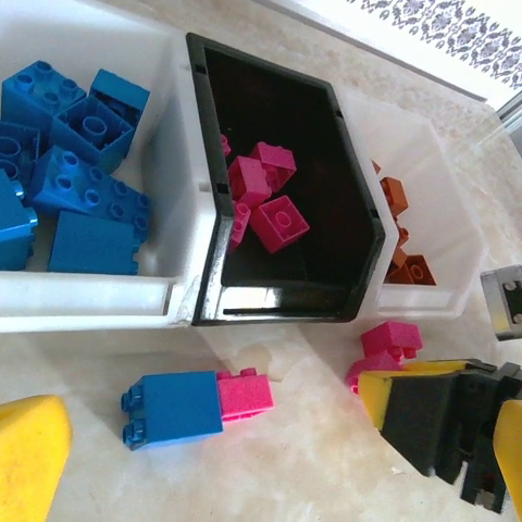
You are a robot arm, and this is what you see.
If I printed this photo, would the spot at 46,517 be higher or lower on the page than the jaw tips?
Lower.
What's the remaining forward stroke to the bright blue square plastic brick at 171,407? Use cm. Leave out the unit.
8.6
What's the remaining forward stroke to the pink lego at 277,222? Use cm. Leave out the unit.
22.5
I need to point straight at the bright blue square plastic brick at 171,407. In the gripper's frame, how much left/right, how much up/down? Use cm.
left by 5.4 / down by 8.1
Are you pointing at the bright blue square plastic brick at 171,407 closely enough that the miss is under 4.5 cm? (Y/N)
N.
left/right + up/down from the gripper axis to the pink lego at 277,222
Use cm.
left by 0.3 / down by 3.8
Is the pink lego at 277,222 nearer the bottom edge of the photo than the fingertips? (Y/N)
N.
